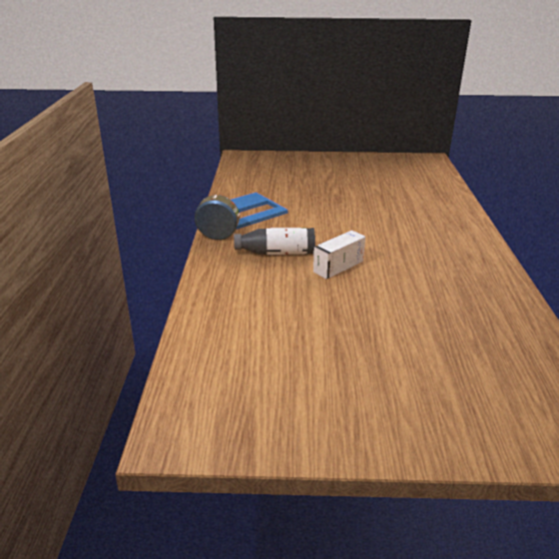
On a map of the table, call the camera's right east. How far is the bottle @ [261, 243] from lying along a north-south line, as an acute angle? 87 degrees.
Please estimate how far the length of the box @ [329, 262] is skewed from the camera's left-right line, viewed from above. 42 degrees.
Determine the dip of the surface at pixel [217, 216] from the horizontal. 90 degrees.
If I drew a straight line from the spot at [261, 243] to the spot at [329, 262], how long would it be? 6 in.
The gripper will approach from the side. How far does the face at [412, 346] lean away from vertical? 90 degrees.
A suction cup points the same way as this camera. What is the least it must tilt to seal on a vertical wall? 31 degrees.
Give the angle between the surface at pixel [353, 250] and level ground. 90 degrees.
